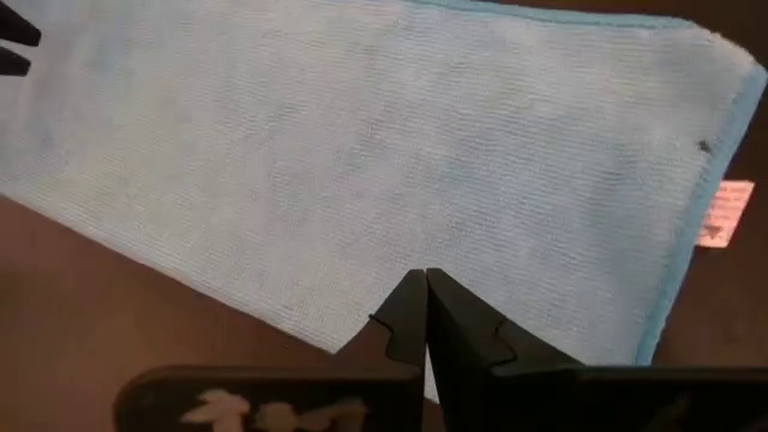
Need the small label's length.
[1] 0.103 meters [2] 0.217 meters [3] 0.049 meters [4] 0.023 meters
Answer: [4]
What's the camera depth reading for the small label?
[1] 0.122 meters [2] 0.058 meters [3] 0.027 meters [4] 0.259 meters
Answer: [1]
